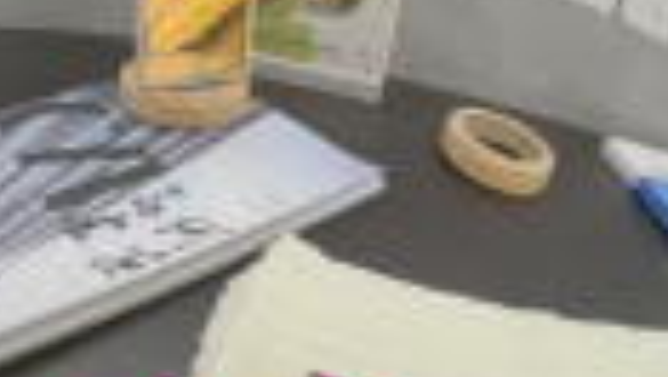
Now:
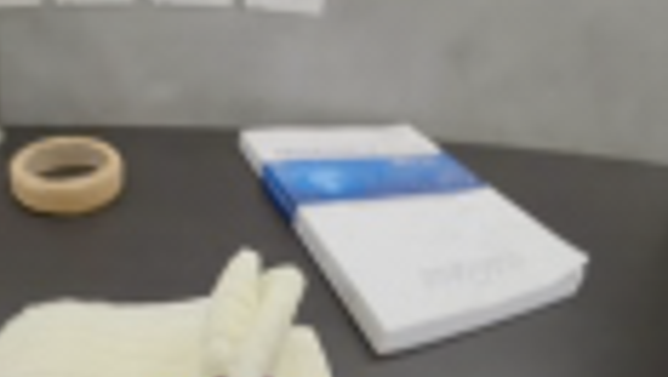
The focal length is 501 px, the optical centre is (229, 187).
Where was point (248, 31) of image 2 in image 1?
[614, 42]
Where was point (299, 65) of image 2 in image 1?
[644, 85]
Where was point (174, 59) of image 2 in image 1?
[555, 51]
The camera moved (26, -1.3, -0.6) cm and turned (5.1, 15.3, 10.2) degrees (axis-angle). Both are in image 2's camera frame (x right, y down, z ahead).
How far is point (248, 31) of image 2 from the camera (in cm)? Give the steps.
In image 1: (614, 42)
Lens distortion: too large to triangulate
Estimated depth: about 53.4 cm
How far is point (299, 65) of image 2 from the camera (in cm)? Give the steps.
In image 1: (644, 85)
Lens distortion: too large to triangulate
Estimated depth: about 55.7 cm
